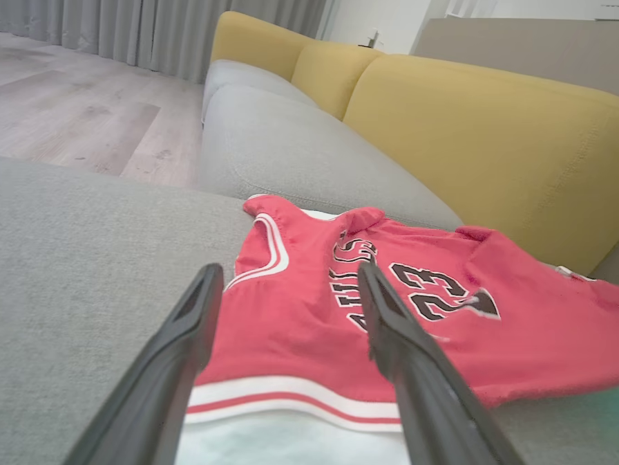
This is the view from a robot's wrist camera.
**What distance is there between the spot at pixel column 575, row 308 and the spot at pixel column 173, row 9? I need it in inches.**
142.8

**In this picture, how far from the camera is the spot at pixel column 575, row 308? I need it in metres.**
0.309

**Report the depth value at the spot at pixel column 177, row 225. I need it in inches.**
11.8

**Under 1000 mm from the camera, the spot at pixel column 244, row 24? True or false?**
false

